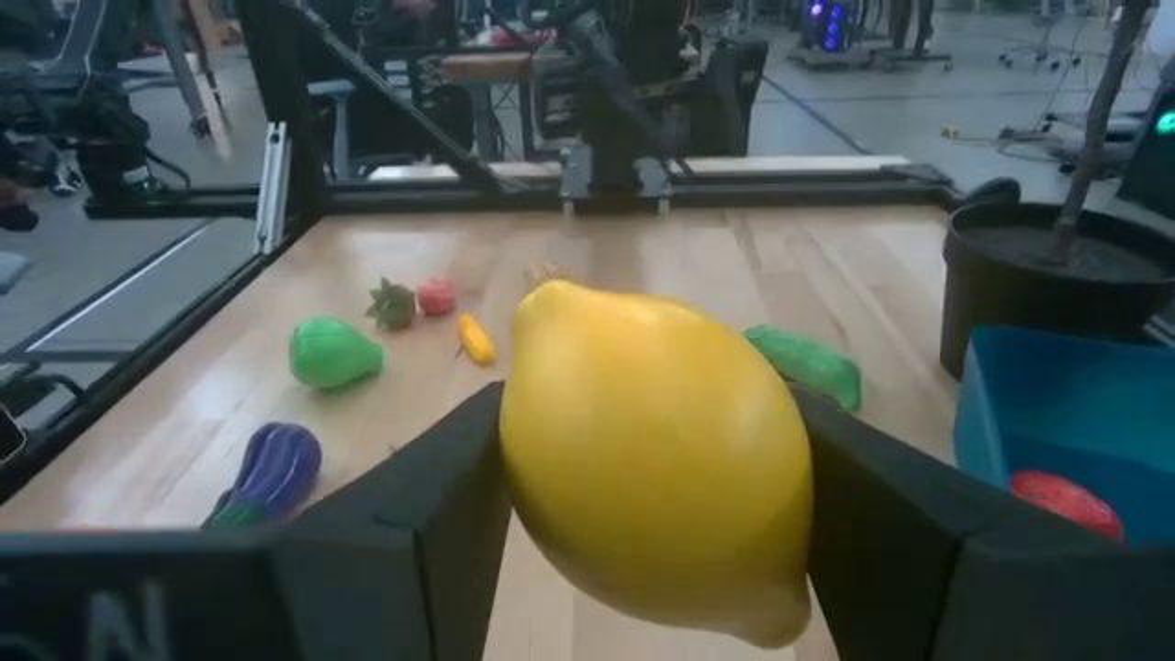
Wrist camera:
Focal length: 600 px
What's the camera's distance to the smooth yellow lemon? Measure in inches. Leave out the unit.
Answer:
3.0
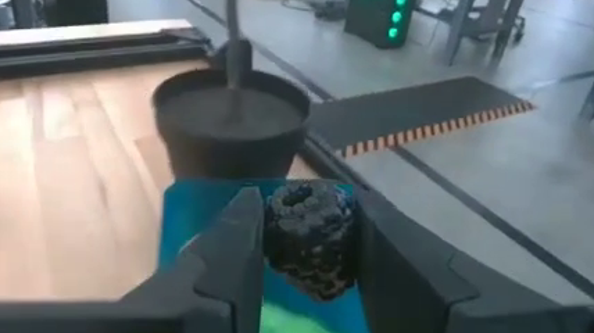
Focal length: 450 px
What's the camera's distance to the dark plant pot? Measure in inches. Leave out the unit.
Answer:
11.7
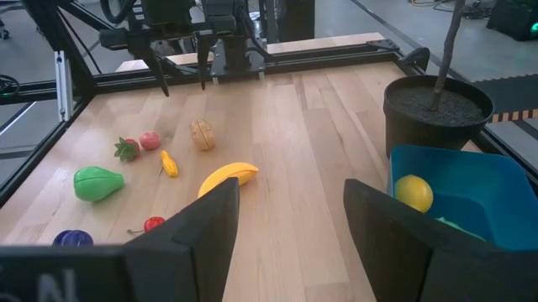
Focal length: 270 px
What's the camera's distance to the tan potato? Measure in inches. Leave out the unit.
Answer:
17.2
